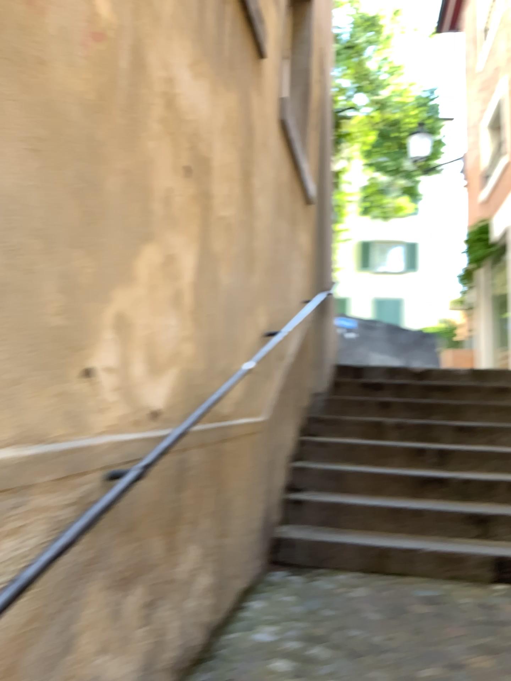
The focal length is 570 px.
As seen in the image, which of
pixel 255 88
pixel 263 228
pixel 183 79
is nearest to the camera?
pixel 183 79

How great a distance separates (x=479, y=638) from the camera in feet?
7.07

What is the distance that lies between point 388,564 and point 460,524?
0.52m

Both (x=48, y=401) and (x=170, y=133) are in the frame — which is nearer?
(x=48, y=401)

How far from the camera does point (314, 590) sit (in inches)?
103

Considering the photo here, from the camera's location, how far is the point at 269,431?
318 centimetres

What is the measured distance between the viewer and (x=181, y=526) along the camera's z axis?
5.78 ft

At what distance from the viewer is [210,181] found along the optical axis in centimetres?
208

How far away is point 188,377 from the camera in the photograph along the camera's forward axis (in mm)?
1866

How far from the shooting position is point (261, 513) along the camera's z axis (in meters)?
2.97

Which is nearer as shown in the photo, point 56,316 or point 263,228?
point 56,316

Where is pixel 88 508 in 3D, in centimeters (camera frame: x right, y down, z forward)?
(-34, 34, 115)

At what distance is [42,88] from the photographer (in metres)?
1.07

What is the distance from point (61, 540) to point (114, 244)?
2.19 ft

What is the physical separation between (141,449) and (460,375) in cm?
397

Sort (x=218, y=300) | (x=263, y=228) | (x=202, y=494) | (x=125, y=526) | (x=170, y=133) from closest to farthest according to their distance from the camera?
(x=125, y=526) < (x=170, y=133) < (x=202, y=494) < (x=218, y=300) < (x=263, y=228)

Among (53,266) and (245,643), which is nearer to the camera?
(53,266)

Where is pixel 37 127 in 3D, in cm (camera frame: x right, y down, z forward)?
(-40, -39, 105)

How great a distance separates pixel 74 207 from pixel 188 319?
74 cm

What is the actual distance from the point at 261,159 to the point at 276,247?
0.67 m

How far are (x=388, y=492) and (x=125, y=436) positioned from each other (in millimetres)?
2559

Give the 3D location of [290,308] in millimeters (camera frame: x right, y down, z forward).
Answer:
(239, -214, 4074)

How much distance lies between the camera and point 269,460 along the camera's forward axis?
3178 millimetres
